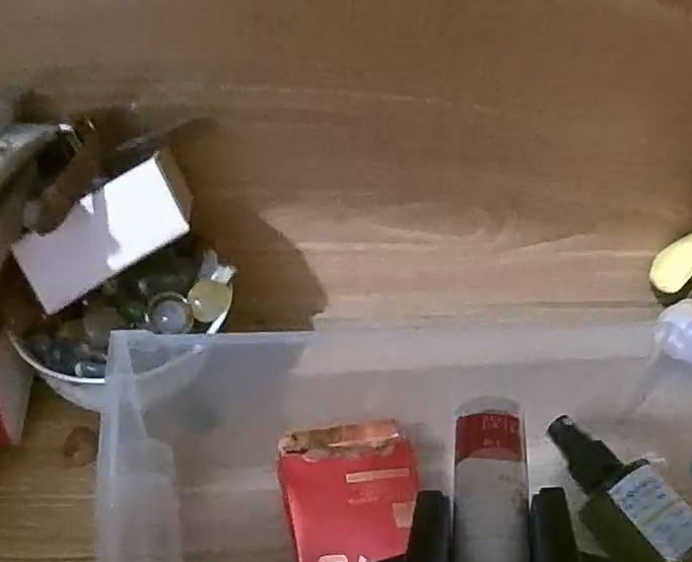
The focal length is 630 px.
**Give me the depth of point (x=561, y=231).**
Approx. 14.5 inches

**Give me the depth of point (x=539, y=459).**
Approx. 11.4 inches

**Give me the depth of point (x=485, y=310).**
Approx. 15.4 inches

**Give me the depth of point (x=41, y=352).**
Approx. 9.6 inches

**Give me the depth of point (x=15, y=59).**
Approx. 10.0 inches

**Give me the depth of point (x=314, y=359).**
Approx. 9.5 inches

